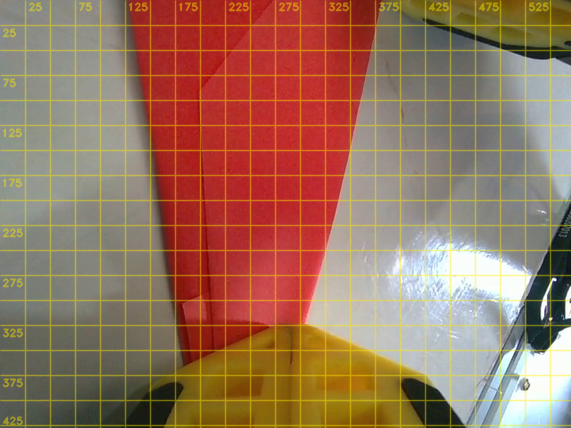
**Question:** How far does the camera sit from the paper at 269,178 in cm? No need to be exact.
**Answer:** About 8 centimetres.

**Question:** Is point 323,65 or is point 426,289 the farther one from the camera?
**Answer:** Point 426,289.

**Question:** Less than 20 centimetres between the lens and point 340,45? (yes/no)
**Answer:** Yes.

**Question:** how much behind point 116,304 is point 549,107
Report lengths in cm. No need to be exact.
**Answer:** About 17 centimetres.

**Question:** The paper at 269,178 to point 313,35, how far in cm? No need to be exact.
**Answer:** About 4 centimetres.

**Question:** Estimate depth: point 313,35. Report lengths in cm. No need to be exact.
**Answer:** About 8 centimetres.

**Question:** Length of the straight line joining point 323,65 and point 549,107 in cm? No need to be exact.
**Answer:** About 22 centimetres.

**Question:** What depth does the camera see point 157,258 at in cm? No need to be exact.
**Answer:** About 7 centimetres.

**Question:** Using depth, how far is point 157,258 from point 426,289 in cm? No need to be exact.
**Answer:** About 12 centimetres.

